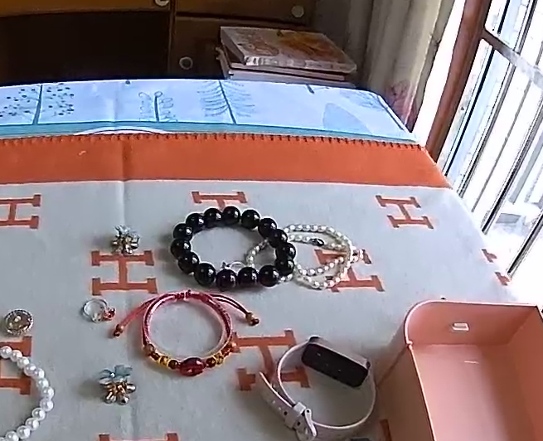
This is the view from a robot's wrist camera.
Which is the more faraway one, the surface at (31, 108) or the surface at (485, 230)? the surface at (485, 230)
Give me the range from the camera to the surface at (282, 385). 292 millimetres
Give me the depth of the surface at (301, 328). 348 millimetres
In the actual world, the surface at (460, 41) is how far from the surface at (282, 385)? 939 millimetres
What's the distance to the surface at (370, 50) from the camera position? 1001 millimetres
Distance of the surface at (460, 41) from the lens? 990 millimetres
Could you estimate how far the surface at (147, 285) is from the camera? 348 millimetres
From the surface at (31, 108), how far is the surface at (485, 230)? 867 millimetres
